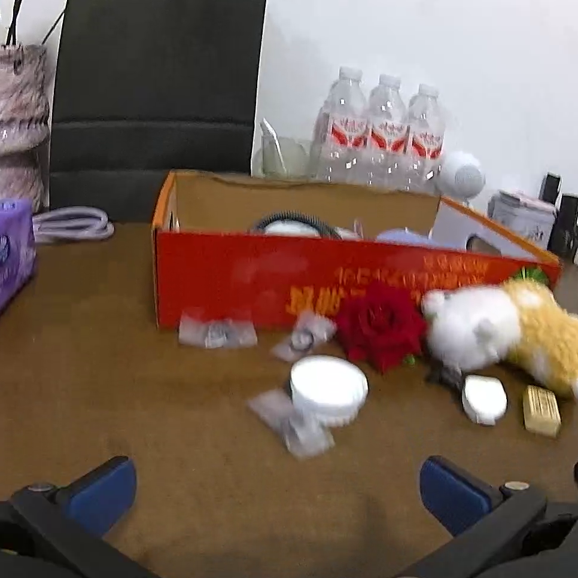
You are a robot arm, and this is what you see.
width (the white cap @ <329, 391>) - 1.7 inches
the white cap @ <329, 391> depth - 9.1 inches
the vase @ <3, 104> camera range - 16.2 inches
